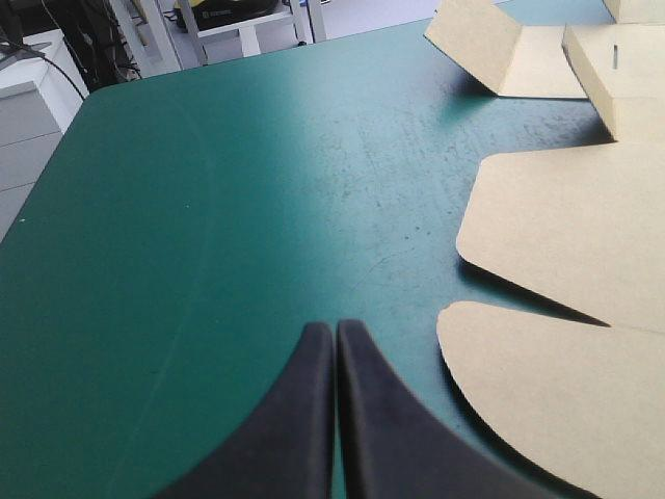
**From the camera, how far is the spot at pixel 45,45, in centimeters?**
170.5 cm

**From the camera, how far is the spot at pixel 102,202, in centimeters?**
50.9 cm

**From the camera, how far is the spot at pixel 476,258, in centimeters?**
36.3 cm

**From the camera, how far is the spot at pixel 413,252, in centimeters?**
38.2 cm

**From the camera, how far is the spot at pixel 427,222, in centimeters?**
40.4 cm

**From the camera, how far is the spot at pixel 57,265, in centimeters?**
44.3 cm

